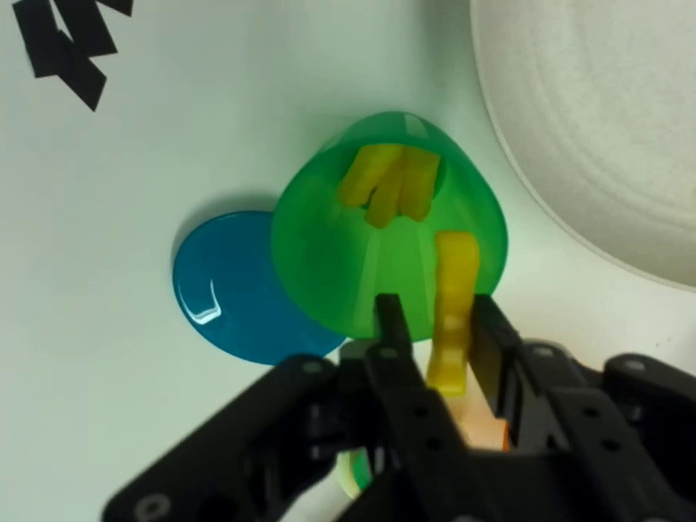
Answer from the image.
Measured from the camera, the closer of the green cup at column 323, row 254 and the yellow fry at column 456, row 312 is the yellow fry.
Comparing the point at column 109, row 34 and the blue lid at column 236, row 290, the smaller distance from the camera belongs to the point at column 109, row 34.
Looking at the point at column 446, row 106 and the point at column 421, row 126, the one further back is the point at column 446, row 106.
